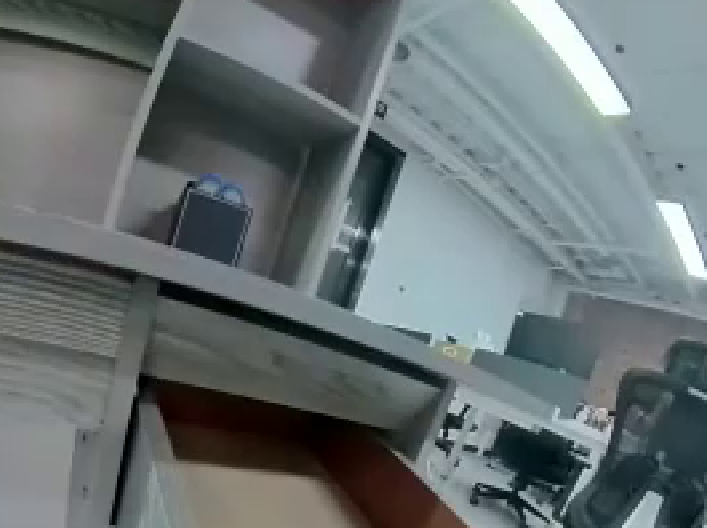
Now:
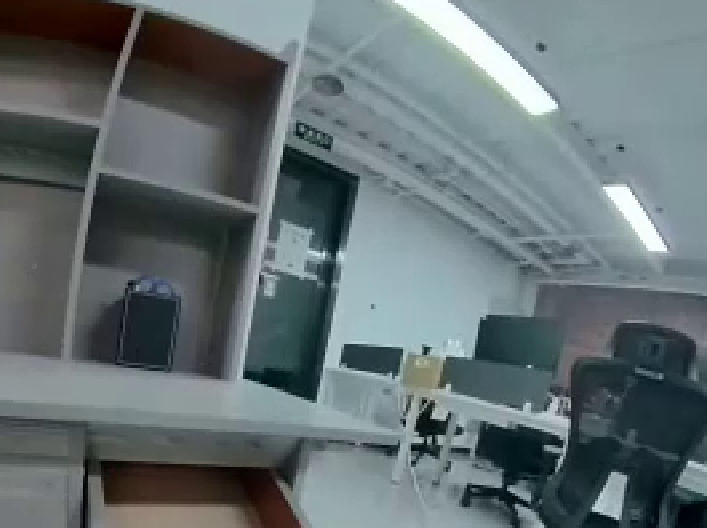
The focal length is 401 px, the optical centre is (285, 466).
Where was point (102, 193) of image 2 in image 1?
[174, 73]
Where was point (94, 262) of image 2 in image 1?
[147, 156]
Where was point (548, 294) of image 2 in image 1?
[577, 303]
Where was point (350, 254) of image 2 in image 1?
[385, 233]
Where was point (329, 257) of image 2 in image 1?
[363, 233]
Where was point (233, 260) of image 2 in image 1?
[314, 181]
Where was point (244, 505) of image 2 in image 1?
[322, 476]
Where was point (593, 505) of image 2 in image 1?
[624, 523]
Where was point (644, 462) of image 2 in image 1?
[680, 487]
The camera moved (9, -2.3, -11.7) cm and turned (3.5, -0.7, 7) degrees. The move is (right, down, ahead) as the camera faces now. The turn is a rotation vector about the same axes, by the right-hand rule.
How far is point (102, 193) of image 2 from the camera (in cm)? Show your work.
Same point in image 1: (174, 73)
Lens distortion: too large to triangulate
Depth ≈ 51.7 cm
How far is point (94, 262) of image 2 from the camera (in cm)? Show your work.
Same point in image 1: (147, 156)
Lens distortion: too large to triangulate
Depth ≈ 58.4 cm
